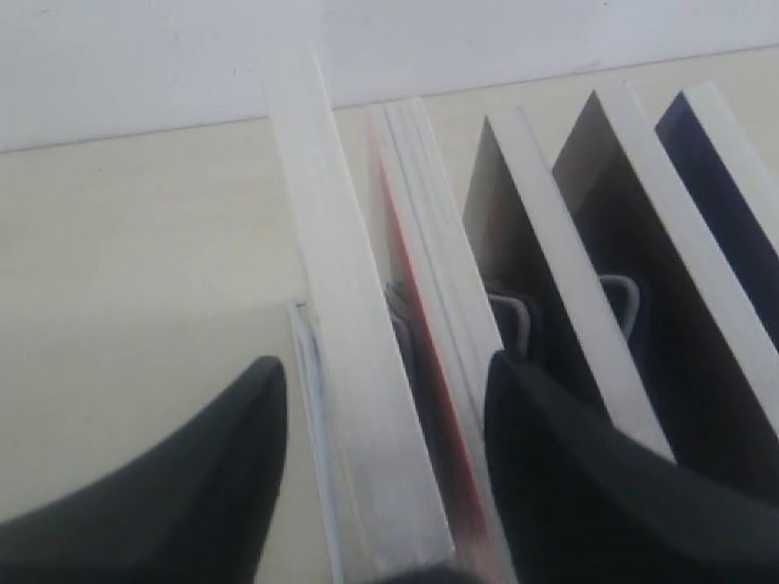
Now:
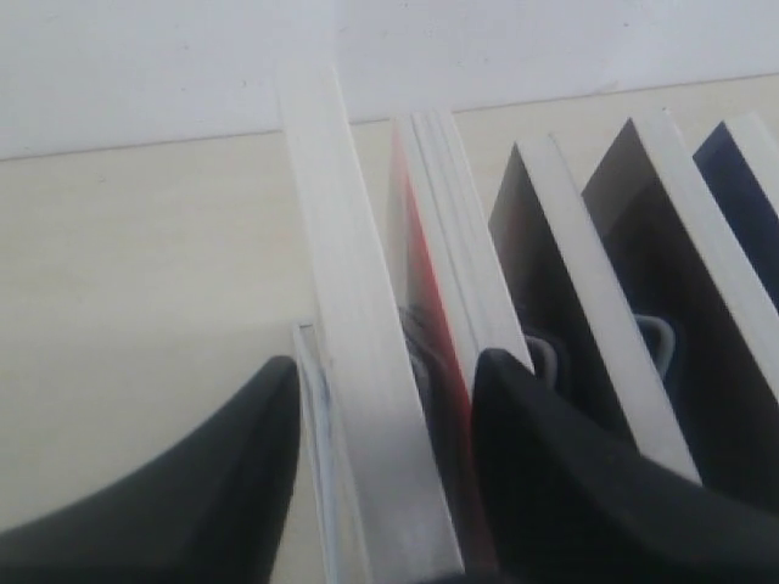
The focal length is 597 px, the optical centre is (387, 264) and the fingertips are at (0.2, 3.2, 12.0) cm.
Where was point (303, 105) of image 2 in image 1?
[286, 88]
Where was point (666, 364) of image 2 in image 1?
[631, 322]
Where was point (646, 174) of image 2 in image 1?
[612, 146]
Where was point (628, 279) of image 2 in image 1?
[597, 248]
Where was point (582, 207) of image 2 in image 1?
[552, 182]
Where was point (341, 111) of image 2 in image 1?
[323, 97]
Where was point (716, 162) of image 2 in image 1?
[677, 132]
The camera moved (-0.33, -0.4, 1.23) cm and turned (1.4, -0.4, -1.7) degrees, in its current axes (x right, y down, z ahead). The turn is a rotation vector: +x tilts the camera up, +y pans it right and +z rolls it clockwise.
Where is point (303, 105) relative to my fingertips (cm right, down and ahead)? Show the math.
In image 1: (286, 88)
Lens distortion: small
Corrected for the turn = (286, 88) rotated by (-1.4, 0.4, 1.7) degrees = (296, 101)
Parallax in x = 296 - 303 = -7 px, too small to triangulate
Depth ≈ 16.7 cm
Right of the camera = (x - centre x) × depth / focal length = (303 - 387) × 16.7 / 597 = -2.3 cm
Down from the camera = (y - centre y) × depth / focal length = (105 - 264) × 16.7 / 597 = -4.4 cm
Offset = (right, down, depth) - fingertips = (-2.3, -4.4, 16.7) - (0.2, 3.2, 12.0) = (-2.5, -7.6, 4.7) cm
Between the fingers? no
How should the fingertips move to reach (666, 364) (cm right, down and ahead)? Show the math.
In image 1: (631, 322)
Lens distortion: small
Corrected for the turn = (631, 322) rotated by (-1.4, 0.4, 1.7) degrees = (635, 344)
Parallax in x = 635 - 666 = -31 px
Pixels from centre = 635 - 387 = 248 px
Depth = (focal length × move right - pixels from centre × move ahead) / parallax = (597 × (-0.33) - 248 × 1.23) / (-31) = (-197.01 - 305.04) / (-31) = -502.05 / (-31) = 16.2 cm
Right of the camera = (x - centre x) × depth / focal length = (666 - 387) × 16.2 / 597 = 7.6 cm
Down from the camera = (y - centre y) × depth / focal length = (364 - 264) × 16.2 / 597 = 2.7 cm
Offset = (right, down, depth) - fingertips = (7.6, 2.7, 16.2) - (0.2, 3.2, 12.0) = (7.4, -0.5, 4.2) cm
Between the fingers? no
